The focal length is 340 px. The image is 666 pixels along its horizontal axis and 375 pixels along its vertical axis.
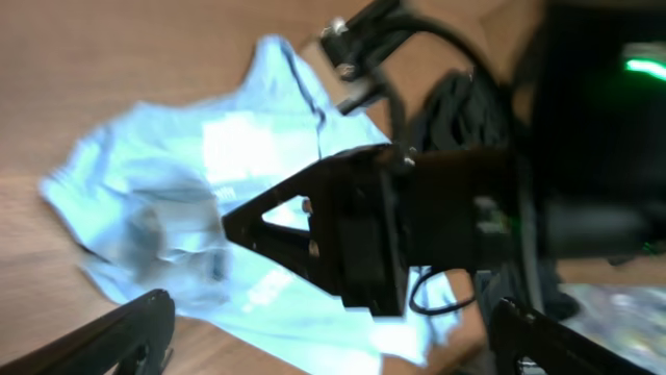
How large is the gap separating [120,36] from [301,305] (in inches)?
14.22

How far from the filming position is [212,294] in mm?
328

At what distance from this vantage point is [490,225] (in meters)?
0.142

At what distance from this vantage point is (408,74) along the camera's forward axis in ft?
2.219

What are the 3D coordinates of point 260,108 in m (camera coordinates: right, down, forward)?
(-0.097, -0.105, 0.445)

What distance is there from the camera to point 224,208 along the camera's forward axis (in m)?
0.378

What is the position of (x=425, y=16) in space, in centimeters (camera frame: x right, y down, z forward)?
(20.9, -39.6, 77.3)

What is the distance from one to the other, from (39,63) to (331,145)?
337 mm

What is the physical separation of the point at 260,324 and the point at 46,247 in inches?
8.30

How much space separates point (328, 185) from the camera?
0.151 meters

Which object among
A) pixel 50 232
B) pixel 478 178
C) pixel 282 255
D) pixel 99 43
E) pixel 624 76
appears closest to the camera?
pixel 624 76

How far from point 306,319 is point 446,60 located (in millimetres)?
664

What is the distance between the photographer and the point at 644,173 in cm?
11.1

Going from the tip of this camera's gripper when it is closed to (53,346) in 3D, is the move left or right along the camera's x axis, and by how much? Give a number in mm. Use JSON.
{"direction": "left", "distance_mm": 50}

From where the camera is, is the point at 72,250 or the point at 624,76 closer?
the point at 624,76

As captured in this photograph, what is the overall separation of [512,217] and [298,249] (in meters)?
0.102

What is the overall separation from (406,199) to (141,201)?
0.892 ft

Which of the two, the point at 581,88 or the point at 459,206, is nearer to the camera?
the point at 581,88

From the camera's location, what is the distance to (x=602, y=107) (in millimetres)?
104

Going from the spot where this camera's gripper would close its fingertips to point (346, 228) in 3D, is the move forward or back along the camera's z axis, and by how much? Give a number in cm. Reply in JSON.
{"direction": "forward", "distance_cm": 5.4}

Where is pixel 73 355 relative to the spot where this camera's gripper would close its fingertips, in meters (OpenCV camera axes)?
(-0.045, -0.004, -0.036)

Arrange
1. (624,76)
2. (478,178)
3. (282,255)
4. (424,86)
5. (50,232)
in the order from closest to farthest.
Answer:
1. (624,76)
2. (478,178)
3. (282,255)
4. (50,232)
5. (424,86)

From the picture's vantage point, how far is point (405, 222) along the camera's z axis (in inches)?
5.96

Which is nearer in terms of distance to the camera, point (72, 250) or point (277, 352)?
point (72, 250)

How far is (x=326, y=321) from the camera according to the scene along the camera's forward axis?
42.0cm

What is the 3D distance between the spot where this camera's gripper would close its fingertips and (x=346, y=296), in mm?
60

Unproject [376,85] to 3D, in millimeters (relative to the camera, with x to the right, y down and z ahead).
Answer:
(19, -45, 150)
